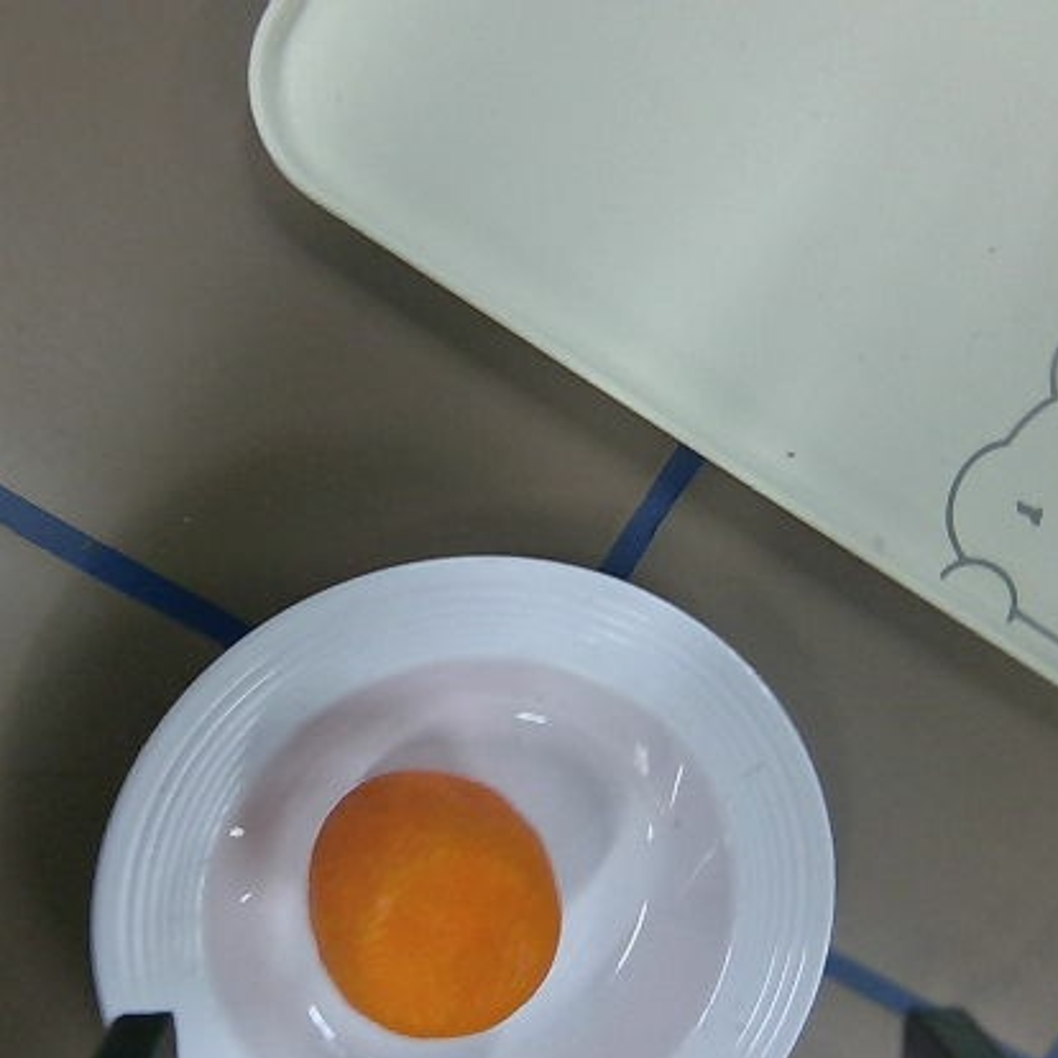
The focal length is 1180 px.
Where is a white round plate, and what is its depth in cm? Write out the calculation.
Position in the image: (550, 683)
Endpoints: (95, 891), (831, 891)
Apparent size = 831 − 95 = 736 px
Real size ≈ 22.1 cm
Depth = focal length × real size ÷ apparent size = 1180 × 22.1 ÷ 736 = 35.4 cm
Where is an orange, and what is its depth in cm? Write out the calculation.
Position in the image: (433, 880)
Endpoints: (435, 773), (435, 1036)
Apparent size = 1036 − 773 = 263 px
Real size ≈ 7.1 cm
Depth = focal length × real size ÷ apparent size = 1180 × 7.1 ÷ 263 = 31.9 cm
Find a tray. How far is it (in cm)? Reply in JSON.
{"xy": [908, 256], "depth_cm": 36.8}
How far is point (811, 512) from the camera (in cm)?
37.6
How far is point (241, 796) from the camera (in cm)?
34.3
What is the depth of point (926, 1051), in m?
0.139
